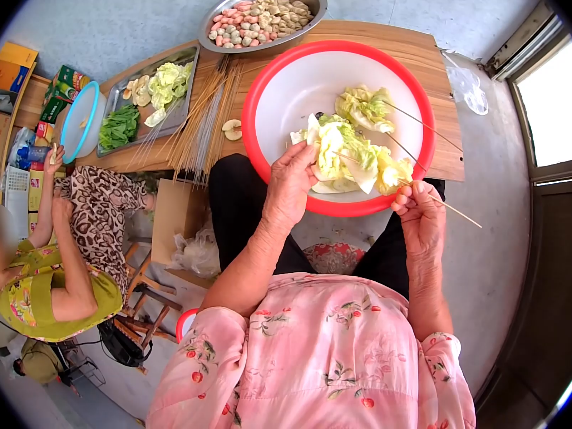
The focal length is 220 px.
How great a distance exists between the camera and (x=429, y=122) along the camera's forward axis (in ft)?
1.062

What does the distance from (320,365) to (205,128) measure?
577 millimetres

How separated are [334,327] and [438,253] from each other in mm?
181

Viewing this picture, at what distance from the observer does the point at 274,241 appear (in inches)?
12.35

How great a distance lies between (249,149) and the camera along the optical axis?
15.32 inches

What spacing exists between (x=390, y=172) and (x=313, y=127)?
0.128 m

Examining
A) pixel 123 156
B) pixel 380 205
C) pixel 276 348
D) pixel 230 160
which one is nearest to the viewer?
pixel 276 348

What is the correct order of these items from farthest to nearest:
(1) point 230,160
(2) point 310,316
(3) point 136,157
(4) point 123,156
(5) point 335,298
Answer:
1. (4) point 123,156
2. (3) point 136,157
3. (1) point 230,160
4. (5) point 335,298
5. (2) point 310,316

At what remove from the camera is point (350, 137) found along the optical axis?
42.4cm

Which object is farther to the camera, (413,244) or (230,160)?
(230,160)

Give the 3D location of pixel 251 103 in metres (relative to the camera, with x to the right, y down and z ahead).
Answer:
(-0.067, -0.218, 0.390)

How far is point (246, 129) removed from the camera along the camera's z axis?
390 millimetres

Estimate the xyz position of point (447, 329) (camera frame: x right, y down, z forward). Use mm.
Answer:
(272, 193, 257)

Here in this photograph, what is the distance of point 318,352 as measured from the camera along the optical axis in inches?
8.30

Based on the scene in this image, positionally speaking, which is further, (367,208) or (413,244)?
(367,208)

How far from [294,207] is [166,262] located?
2.042 feet

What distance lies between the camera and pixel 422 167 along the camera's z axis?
32.8cm

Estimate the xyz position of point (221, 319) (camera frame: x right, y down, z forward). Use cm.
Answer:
(-8.2, 13.3, 24.7)

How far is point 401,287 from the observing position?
0.384 m

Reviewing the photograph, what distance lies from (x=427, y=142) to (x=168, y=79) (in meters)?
0.707

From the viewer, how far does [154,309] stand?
36.82 inches

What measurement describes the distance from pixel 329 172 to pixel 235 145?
0.295 m
